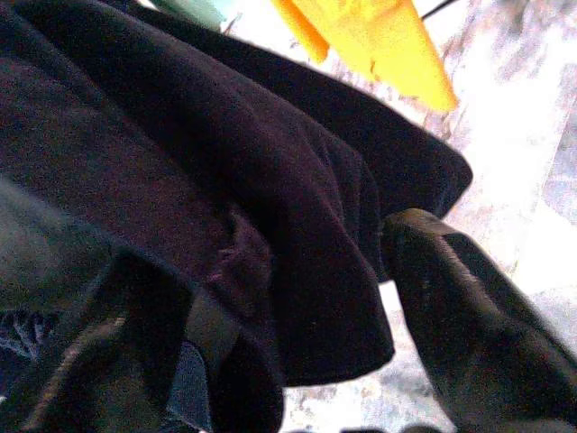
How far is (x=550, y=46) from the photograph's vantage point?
2.555ft

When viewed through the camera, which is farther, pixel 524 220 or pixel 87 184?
pixel 524 220

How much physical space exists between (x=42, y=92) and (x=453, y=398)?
9.5 cm

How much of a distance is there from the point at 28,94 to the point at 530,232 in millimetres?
789

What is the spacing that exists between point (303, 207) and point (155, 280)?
0.138 feet

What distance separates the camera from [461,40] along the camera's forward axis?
37.76 inches

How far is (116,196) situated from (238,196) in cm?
2.8

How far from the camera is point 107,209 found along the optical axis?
62 mm

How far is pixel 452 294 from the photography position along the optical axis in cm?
6.4

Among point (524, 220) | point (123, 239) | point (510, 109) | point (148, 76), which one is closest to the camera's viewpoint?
point (123, 239)

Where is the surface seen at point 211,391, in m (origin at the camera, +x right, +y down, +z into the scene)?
(-0.018, 0.041, 0.084)

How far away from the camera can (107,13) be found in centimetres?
8.7

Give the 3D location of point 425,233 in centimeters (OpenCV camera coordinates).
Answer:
(2.8, 0.4, 7.6)

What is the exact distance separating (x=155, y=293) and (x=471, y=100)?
0.968m

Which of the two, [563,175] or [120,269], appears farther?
[563,175]

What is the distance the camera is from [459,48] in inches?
37.55

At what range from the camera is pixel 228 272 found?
0.065 metres

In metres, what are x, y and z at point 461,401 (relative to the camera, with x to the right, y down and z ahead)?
(0.030, 0.032, 0.063)

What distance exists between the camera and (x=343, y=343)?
9.8cm

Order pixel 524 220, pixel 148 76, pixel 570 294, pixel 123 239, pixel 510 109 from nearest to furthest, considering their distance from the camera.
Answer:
pixel 123 239, pixel 148 76, pixel 570 294, pixel 524 220, pixel 510 109

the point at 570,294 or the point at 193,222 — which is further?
the point at 570,294

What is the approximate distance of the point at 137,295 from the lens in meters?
0.062
